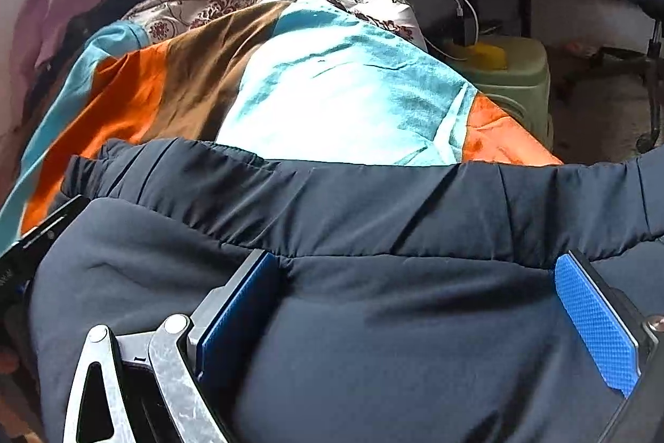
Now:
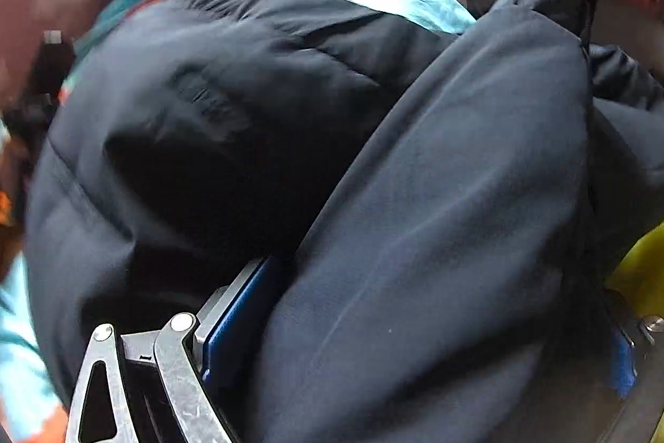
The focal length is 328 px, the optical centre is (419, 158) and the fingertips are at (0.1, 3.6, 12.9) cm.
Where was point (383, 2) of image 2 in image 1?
[348, 87]
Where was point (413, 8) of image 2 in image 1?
[389, 86]
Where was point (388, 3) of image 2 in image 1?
[356, 87]
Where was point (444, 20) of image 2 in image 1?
[427, 88]
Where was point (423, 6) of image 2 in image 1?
[399, 78]
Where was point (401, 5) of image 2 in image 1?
[373, 87]
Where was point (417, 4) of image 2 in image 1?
[391, 77]
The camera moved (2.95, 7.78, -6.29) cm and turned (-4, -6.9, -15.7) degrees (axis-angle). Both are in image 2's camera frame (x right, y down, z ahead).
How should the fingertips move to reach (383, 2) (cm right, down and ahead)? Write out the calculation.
Match in image 1: (348, 87)
Lens distortion: too large to triangulate
Estimated depth: about 29.4 cm
Right of the camera: about -3.5 cm
Down from the camera: about -15.3 cm
From the fingertips = (right, down, depth) - fingertips = (-3.5, -15.3, 29.4) - (0.1, 3.6, 12.9) = (-3.6, -18.9, 16.5) cm
Would closing now pinch that exact spot? no
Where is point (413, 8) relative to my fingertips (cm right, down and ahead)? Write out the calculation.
Match in image 1: (389, 86)
Lens distortion: too large to triangulate
Estimated depth: about 30.1 cm
Right of the camera: about -0.5 cm
Down from the camera: about -14.9 cm
From the fingertips = (right, down, depth) - fingertips = (-0.5, -14.9, 30.1) - (0.1, 3.6, 12.9) = (-0.6, -18.5, 17.2) cm
Would closing now pinch that exact spot? no
